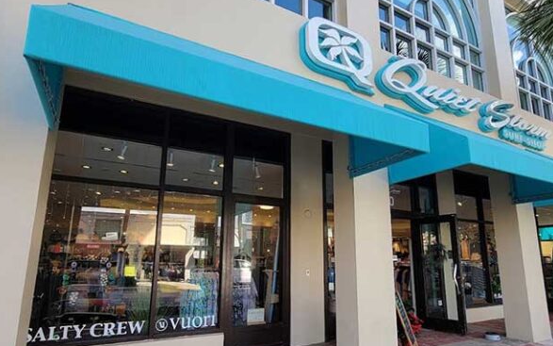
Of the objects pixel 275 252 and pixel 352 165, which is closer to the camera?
pixel 352 165

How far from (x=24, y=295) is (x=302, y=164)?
15.1 ft

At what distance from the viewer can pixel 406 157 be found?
158 inches

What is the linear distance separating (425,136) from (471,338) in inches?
184

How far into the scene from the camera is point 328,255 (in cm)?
659

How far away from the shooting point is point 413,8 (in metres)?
6.95

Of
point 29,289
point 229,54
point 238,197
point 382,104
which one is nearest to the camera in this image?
point 29,289

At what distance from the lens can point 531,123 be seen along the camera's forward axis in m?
7.22

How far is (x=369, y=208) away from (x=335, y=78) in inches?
71.9

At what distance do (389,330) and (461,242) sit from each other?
4795 mm

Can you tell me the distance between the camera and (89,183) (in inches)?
208

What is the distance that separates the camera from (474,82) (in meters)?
7.43

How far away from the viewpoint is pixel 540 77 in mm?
8806

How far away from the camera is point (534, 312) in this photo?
237 inches

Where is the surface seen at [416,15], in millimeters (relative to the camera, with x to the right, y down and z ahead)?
(2751, -3065, 7003)

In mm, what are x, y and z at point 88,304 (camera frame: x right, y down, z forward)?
(-2537, 1797, 5074)

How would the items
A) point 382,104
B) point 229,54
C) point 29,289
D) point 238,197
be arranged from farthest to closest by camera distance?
point 238,197 > point 382,104 > point 229,54 > point 29,289

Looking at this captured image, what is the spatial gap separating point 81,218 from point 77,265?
2.13ft

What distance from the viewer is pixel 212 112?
5967 millimetres

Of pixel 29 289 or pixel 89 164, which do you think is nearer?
pixel 29 289

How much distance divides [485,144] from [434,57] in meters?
3.45

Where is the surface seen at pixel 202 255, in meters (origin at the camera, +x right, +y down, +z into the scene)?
(-1.17, 1.32, 5.85)

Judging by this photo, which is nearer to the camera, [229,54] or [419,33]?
[229,54]
